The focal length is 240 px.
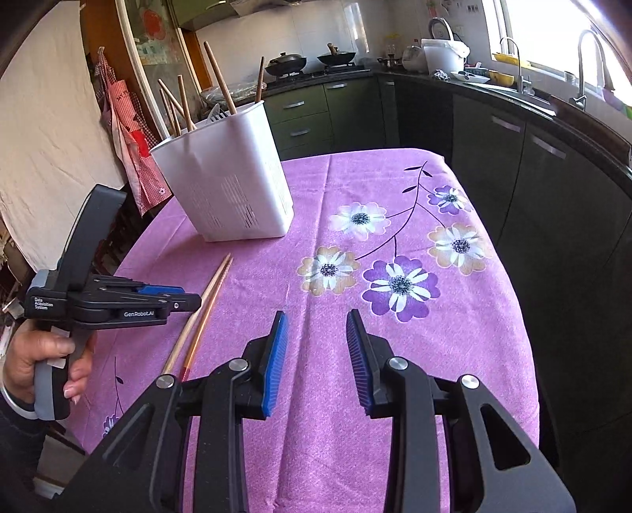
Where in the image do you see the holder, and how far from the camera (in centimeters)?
[233,185], 24.4 centimeters

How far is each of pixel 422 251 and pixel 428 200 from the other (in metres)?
0.10

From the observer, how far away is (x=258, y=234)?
0.979ft

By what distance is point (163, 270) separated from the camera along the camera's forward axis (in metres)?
0.31

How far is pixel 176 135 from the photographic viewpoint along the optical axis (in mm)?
252

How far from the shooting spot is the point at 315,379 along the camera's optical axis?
0.17 metres

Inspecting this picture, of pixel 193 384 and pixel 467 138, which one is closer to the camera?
pixel 193 384

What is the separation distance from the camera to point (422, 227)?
0.841 feet

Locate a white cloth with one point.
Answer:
(47, 130)

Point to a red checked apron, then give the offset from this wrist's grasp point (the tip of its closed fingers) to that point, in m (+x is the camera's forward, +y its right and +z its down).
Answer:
[130,134], offset (0.710, -0.923, -0.671)

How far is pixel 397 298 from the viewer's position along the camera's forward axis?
204mm

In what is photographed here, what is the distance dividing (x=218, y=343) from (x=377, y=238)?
0.647 feet

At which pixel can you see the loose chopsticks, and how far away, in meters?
(210, 306), 0.242 meters

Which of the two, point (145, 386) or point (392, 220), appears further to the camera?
point (392, 220)

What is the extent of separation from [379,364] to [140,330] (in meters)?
0.29

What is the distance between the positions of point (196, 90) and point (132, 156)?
862mm

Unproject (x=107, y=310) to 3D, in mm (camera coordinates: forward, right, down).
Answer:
(127, -151, 37)

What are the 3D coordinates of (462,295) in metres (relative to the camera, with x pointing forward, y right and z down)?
(0.188, 0.133, 0.031)

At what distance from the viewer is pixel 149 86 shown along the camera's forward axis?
2.473 ft

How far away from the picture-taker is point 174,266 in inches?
12.22

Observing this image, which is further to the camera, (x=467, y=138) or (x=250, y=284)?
(x=467, y=138)
